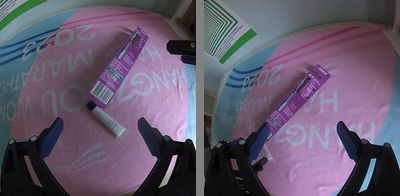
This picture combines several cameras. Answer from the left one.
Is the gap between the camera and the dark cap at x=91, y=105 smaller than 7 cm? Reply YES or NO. NO
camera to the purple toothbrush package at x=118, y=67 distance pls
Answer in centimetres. 15.8 cm
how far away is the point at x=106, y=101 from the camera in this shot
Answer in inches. 6.1 in
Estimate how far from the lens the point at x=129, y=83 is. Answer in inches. 6.5 in
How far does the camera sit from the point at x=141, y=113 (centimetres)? 15.2 cm
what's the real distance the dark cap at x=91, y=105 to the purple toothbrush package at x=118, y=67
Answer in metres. 0.082 m
